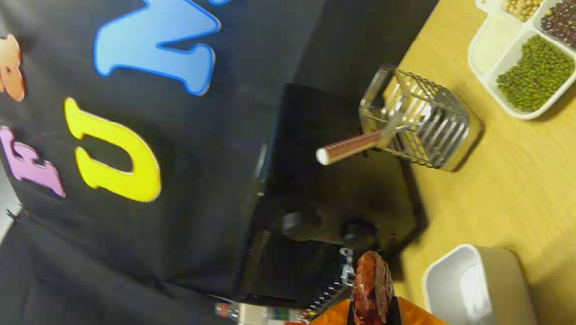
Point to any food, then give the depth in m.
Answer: (372,295), 0.107 meters
